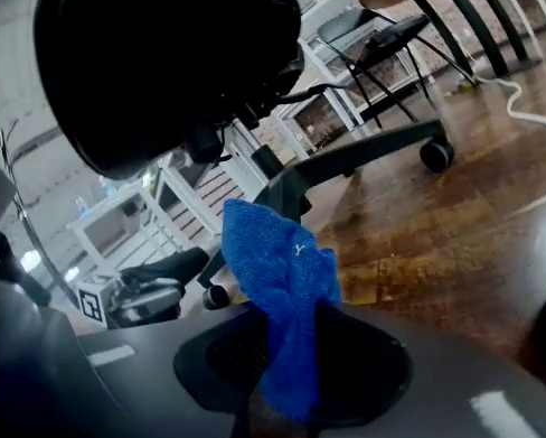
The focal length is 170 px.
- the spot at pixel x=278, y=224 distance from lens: 108 millimeters
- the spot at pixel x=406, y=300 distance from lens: 136 millimeters
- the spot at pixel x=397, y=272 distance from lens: 170 millimeters
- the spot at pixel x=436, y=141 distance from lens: 205 millimeters
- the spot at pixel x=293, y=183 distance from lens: 334 millimeters
